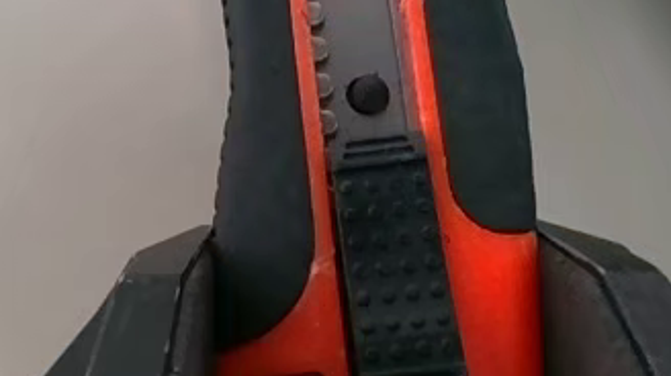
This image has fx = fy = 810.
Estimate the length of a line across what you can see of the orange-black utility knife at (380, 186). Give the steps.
Actual size ~ 3.6 cm
Edge pixels: (219, 188), (532, 185)
Size in pixels = sqrt((532 - 219)**2 + (188 - 185)**2) = 313 px
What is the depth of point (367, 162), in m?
0.091
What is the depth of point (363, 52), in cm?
9.7
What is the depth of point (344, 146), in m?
0.093
